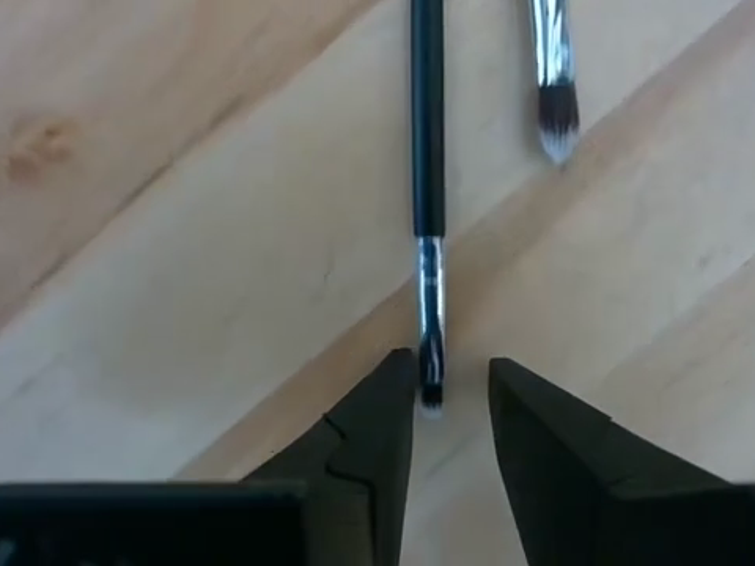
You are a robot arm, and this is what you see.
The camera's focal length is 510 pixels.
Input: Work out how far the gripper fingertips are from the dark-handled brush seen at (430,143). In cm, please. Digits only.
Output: 4.9
